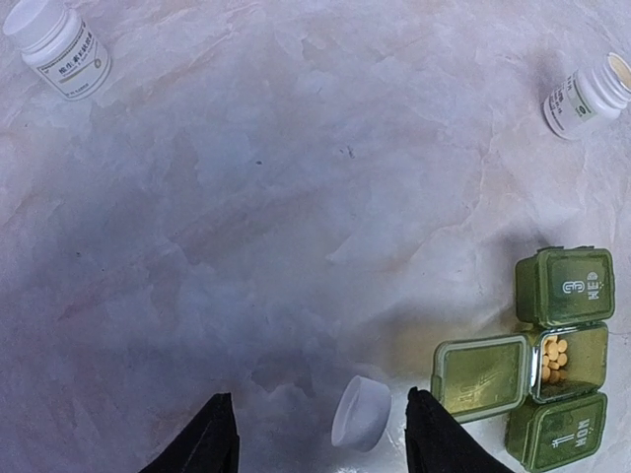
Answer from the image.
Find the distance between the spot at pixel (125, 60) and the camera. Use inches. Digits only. 5.8
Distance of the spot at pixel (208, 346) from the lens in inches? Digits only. 4.9
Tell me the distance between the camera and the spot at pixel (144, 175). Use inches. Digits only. 5.3
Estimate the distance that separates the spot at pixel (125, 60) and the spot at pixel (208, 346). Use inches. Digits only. 5.8
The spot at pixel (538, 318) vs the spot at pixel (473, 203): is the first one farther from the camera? No.
